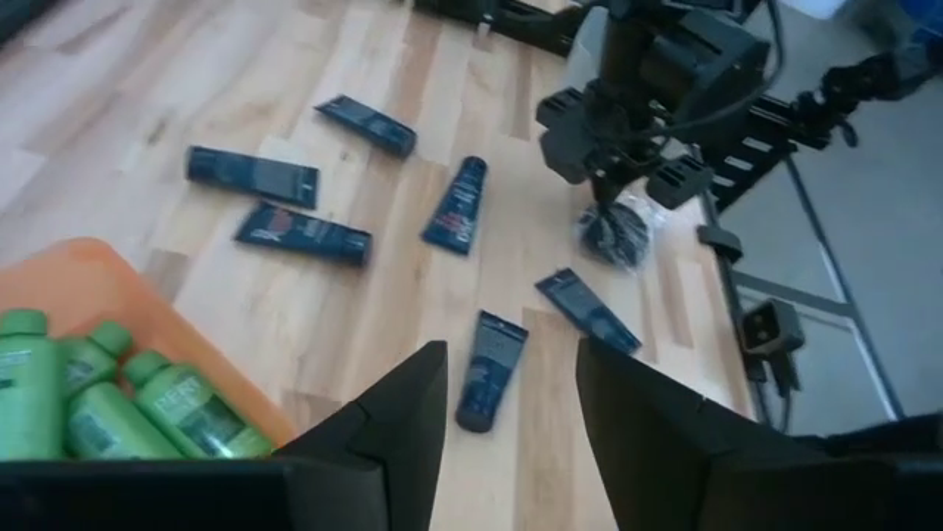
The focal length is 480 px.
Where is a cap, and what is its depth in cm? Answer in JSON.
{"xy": [149, 362], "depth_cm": 28.4}
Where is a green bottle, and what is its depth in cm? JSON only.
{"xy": [179, 400], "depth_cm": 27.7}
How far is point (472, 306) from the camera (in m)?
0.414
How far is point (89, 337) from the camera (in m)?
0.288
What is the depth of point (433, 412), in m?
0.084
